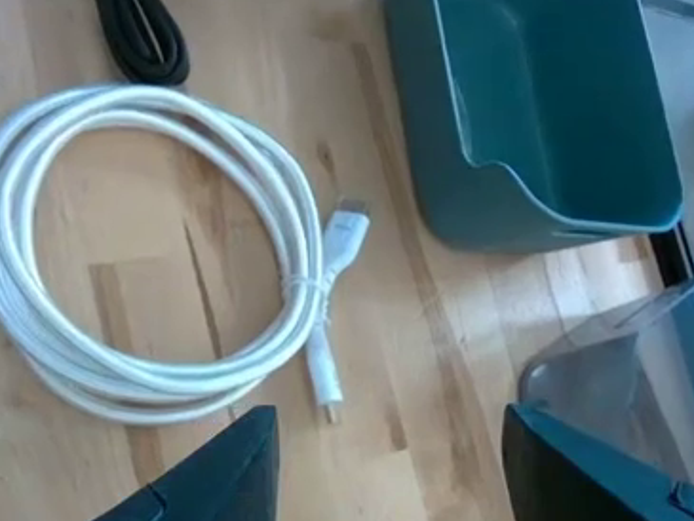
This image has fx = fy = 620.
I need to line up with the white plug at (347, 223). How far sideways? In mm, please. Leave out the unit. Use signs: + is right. -11
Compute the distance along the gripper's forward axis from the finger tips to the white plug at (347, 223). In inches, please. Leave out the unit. 8.0
